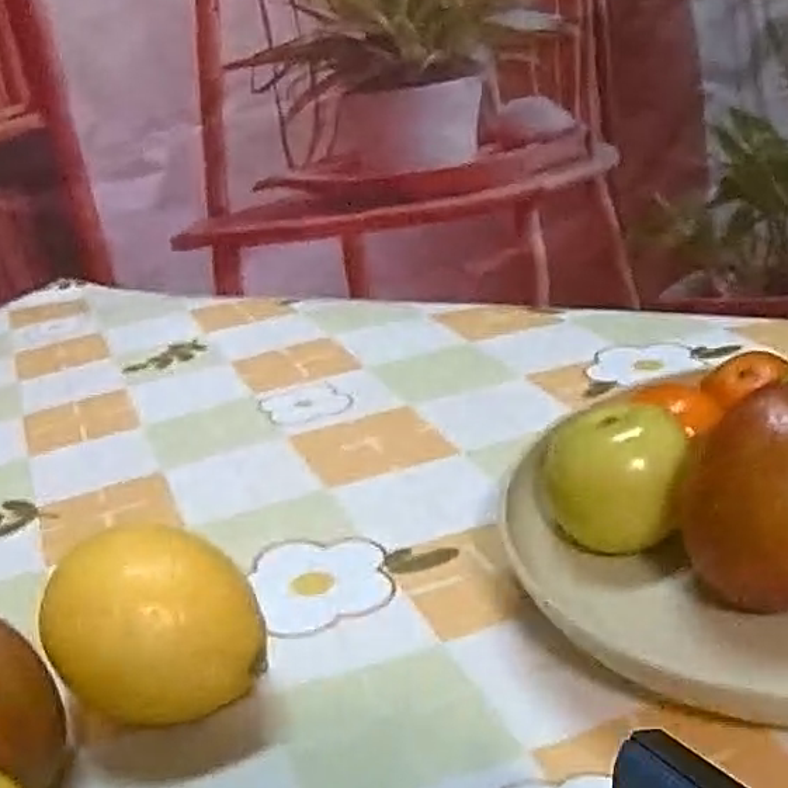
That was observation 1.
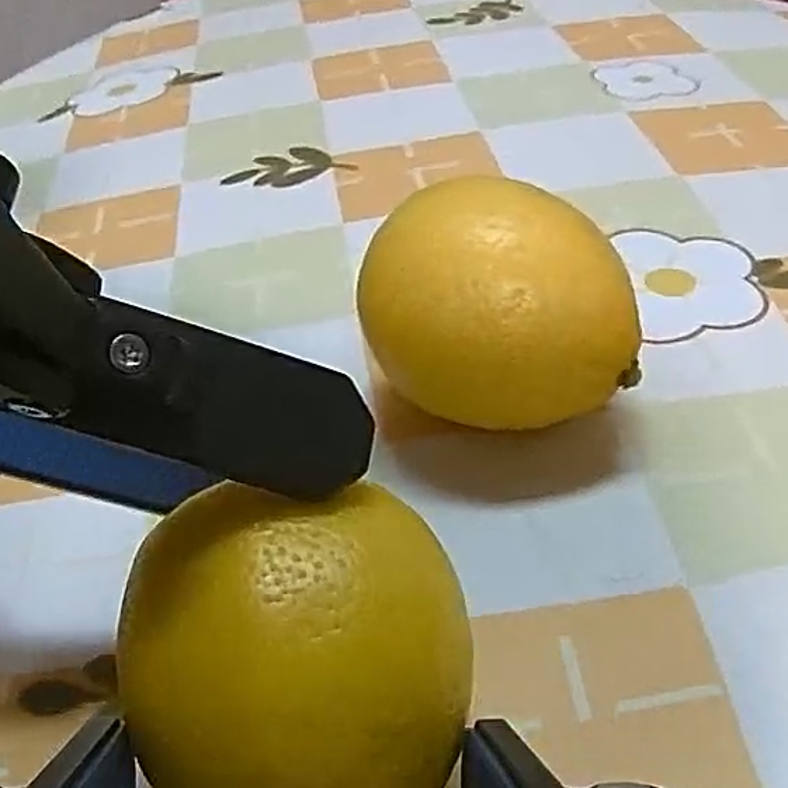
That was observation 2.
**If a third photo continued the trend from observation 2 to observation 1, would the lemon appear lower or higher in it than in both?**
lower

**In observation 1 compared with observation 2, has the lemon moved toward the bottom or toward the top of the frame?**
toward the bottom

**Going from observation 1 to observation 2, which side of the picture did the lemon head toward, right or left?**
right

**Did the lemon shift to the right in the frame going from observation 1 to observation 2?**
yes

